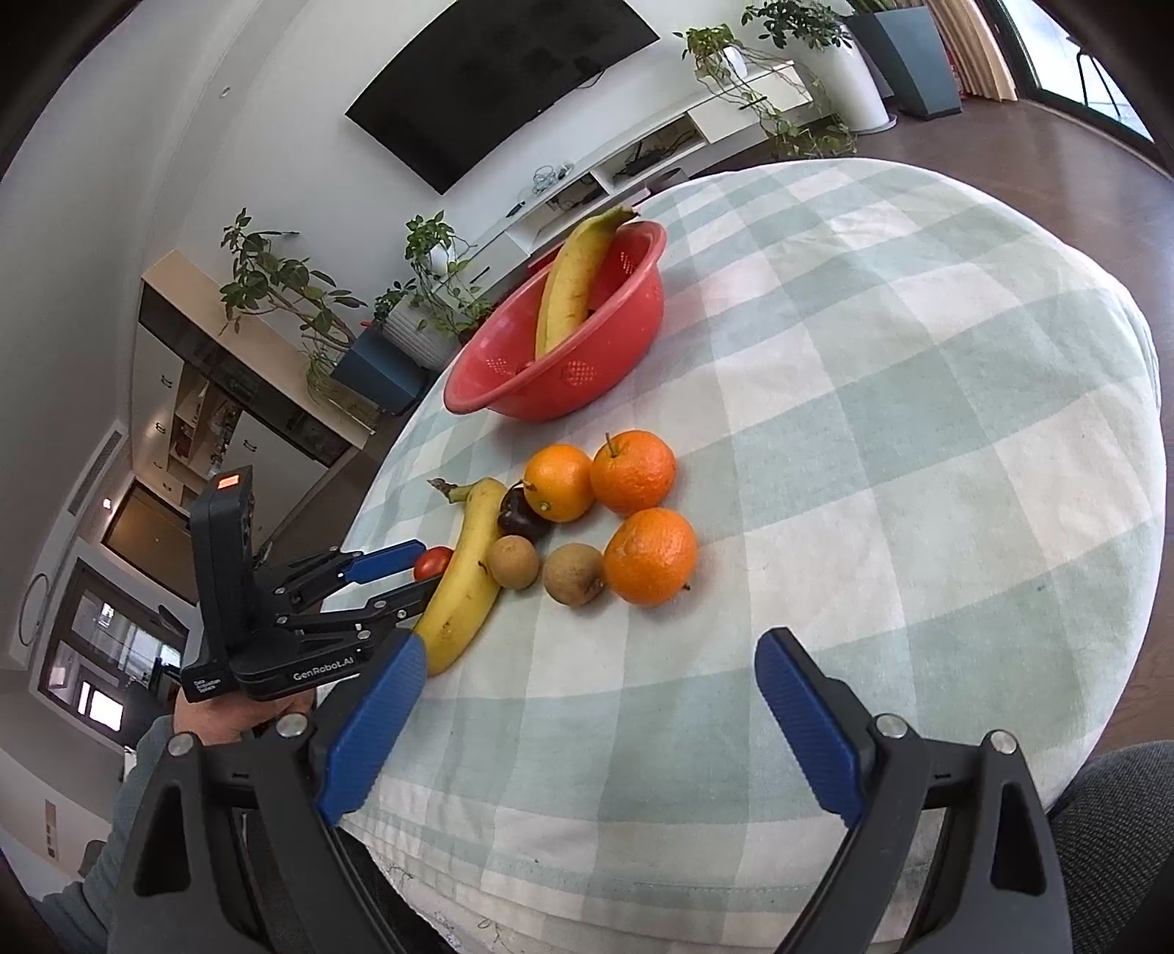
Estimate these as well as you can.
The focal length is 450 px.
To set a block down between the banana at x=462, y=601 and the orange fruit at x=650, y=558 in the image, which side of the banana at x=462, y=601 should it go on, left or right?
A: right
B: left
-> A
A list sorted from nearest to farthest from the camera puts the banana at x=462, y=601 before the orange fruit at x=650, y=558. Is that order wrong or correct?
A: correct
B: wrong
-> B
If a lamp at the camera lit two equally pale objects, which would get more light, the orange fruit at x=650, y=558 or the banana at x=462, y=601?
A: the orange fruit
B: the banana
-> A
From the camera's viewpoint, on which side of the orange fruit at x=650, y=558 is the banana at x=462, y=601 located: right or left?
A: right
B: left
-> B
